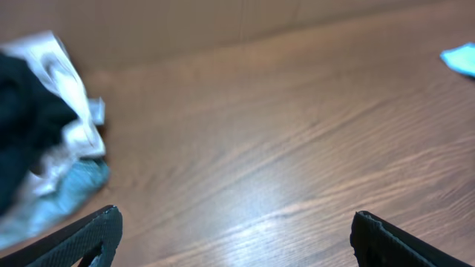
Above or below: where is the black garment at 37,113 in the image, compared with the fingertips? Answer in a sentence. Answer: The black garment at 37,113 appears above the fingertips in the image.
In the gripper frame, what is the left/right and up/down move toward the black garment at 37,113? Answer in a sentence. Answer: In the gripper's own frame, pointing the fingers straight at the black garment at 37,113 calls for a shift of 24.0 centimetres to the left and 3.2 centimetres down.
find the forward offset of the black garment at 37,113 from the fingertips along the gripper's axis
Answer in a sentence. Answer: Ignoring sideways offset, the black garment at 37,113 is ahead of the fingertips along the tool axis by 19.6 centimetres.
